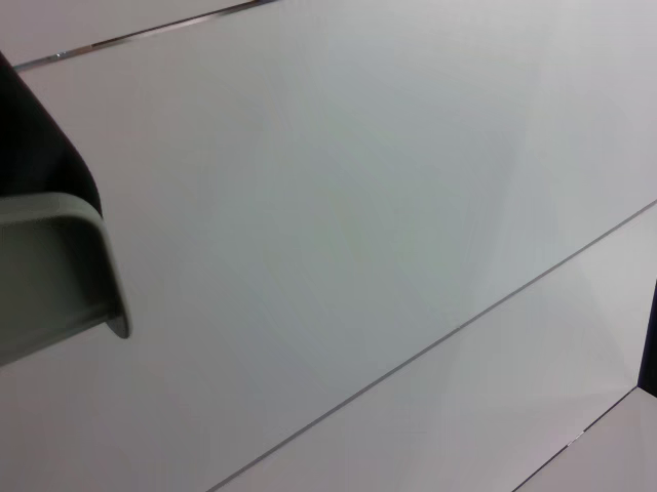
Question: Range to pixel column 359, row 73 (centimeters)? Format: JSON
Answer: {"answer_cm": 52.8}

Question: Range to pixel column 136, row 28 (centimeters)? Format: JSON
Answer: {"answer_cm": 42.3}

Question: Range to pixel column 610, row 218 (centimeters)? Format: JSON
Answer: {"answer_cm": 81.1}

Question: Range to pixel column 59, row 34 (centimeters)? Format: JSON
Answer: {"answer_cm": 39.9}

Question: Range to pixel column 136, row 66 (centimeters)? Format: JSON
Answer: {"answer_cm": 42.7}

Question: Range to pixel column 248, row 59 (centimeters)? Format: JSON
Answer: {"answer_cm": 47.0}

